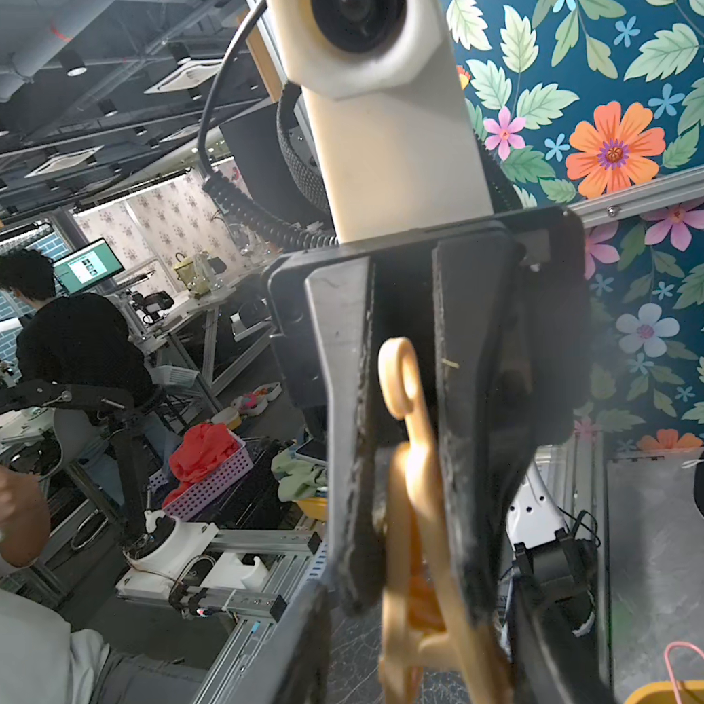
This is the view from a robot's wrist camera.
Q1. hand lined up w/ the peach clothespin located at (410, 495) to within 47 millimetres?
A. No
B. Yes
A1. B

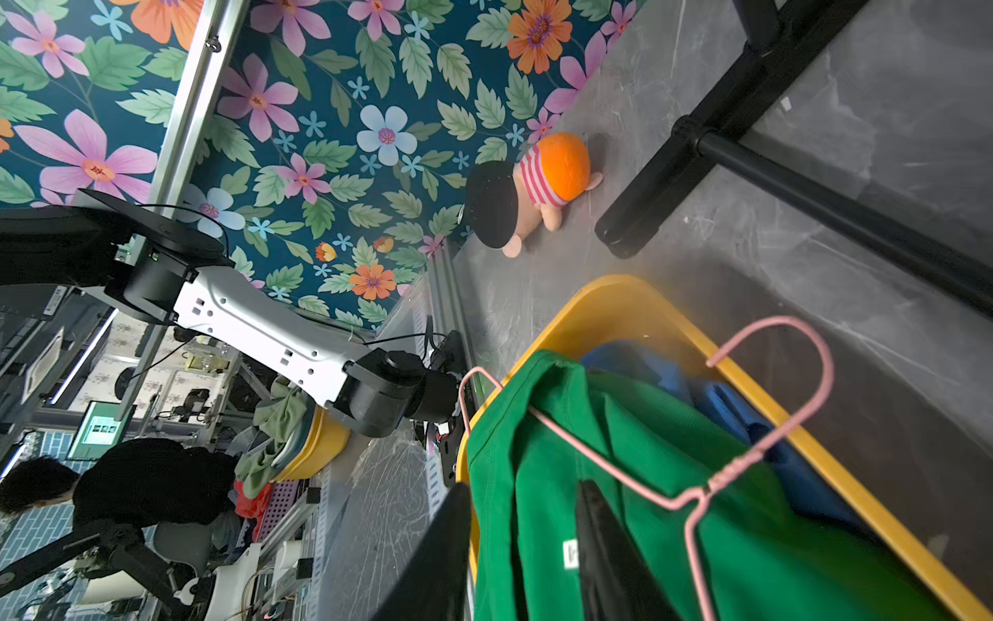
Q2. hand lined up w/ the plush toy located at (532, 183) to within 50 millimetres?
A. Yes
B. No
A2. A

